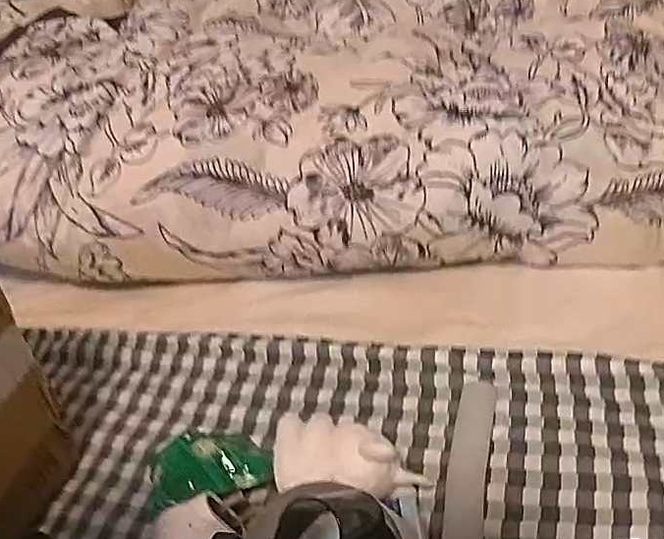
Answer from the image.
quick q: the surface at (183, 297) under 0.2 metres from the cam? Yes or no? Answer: No.
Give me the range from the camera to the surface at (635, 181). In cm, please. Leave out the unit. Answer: 42.9
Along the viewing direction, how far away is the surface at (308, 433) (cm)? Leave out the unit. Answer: 30.1
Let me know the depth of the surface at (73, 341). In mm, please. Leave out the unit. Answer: 477
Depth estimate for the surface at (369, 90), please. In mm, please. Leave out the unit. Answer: 488
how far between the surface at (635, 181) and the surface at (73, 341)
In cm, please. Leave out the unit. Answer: 47.0
